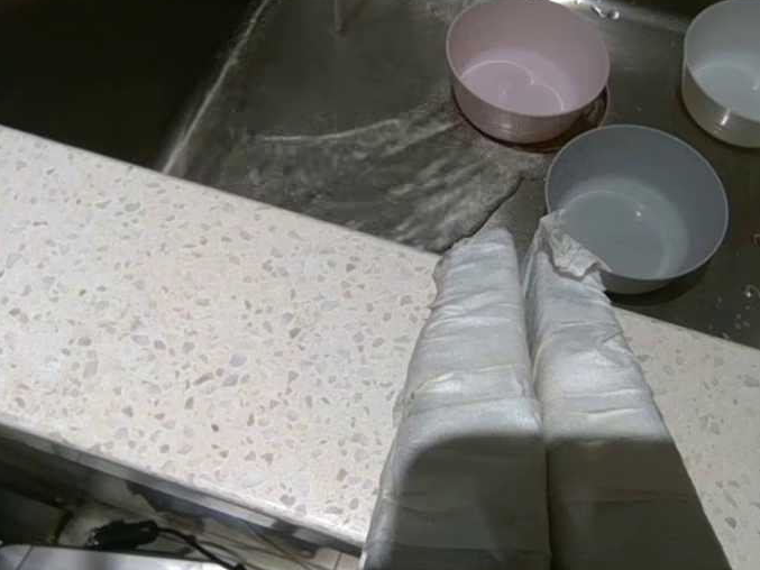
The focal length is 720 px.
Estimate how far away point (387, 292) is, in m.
0.239
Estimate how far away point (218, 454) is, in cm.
21.7
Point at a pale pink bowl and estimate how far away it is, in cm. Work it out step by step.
Pixel: (527, 52)
Endpoints: (451, 69), (609, 69)
Apparent size = 609 - 451 = 158 px
True size: about 11.7 cm
Depth = focal length * true size / apparent size = 720 * 11.7 / 158 = 53.3 cm
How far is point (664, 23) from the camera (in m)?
0.588
